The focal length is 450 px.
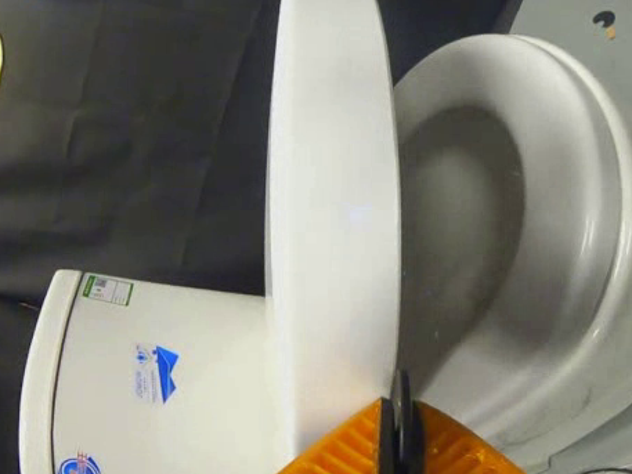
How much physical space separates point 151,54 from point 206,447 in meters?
0.88

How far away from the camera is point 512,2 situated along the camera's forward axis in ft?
2.96

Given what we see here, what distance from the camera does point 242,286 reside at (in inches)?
47.18

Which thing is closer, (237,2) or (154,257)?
(237,2)

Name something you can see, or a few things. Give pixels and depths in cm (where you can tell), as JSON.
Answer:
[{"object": "white tank", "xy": [140, 386], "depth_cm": 44.8}, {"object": "toilet lid", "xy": [332, 213]}, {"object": "shadowed bowl", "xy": [463, 213]}, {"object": "seat", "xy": [602, 173]}]

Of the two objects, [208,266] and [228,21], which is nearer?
[228,21]

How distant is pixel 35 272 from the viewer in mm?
1048

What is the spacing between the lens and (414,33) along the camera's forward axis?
927mm

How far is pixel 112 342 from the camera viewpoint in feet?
1.58

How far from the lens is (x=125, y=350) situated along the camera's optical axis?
0.48 meters

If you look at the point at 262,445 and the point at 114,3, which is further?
the point at 114,3

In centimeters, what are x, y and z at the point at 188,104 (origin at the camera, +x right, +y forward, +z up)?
(-29.8, 95.6, 33.3)

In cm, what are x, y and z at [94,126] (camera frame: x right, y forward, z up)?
(-53.1, 94.7, 28.1)

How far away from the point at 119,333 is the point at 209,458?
19.4 centimetres

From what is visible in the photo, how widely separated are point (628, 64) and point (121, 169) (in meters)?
1.08

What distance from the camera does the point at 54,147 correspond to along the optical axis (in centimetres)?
95.1

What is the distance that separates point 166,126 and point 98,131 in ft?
0.56

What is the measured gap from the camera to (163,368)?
1.562ft
